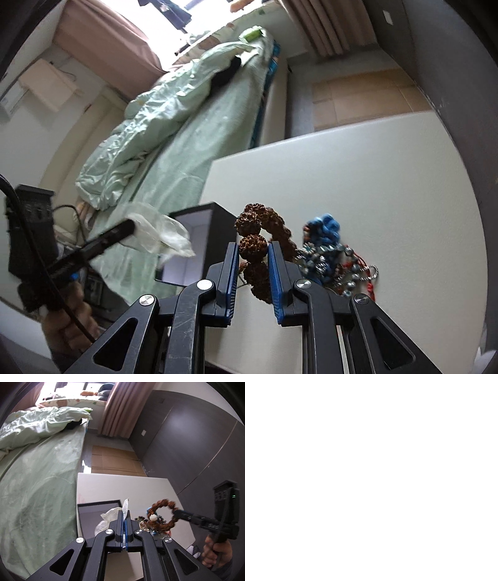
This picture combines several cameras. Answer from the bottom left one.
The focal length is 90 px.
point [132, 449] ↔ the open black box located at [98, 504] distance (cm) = 150.4
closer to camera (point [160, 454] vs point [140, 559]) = point [140, 559]
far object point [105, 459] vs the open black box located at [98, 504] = point [105, 459]
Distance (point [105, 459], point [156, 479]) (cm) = 82.9
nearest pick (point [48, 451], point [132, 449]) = point [48, 451]
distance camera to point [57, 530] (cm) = 17.3
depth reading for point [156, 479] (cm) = 43.6
